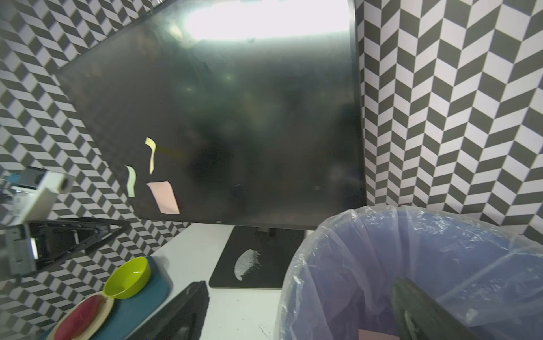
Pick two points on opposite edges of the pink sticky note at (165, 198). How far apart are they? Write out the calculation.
Actual size ≈ 7.8 cm
Edge pixels: (157, 182), (173, 214)
Apparent size = √((173 - 157)² + (214 - 182)²) = 36 px
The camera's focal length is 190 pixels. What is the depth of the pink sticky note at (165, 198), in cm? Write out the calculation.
Distance = focal length × actual size / apparent size = 190 × 7.8 / 36 = 41.2 cm
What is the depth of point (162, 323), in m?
0.072
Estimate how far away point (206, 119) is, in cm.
30.3
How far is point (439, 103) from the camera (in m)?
0.279
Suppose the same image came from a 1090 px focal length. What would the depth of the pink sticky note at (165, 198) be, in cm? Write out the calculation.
Distance = focal length × actual size / apparent size = 1090 × 7.8 / 36 = 236.2 cm
